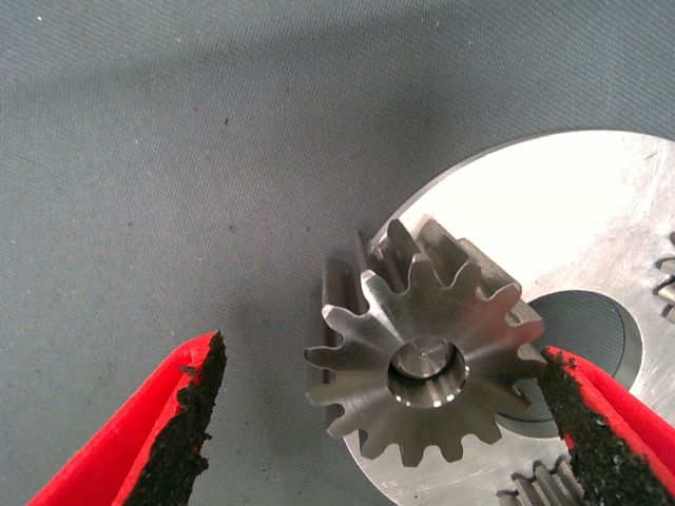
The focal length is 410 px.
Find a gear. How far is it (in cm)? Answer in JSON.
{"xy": [427, 366], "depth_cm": 9.4}
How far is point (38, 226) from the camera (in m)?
0.111
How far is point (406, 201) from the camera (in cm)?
11.5
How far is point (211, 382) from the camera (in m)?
0.089
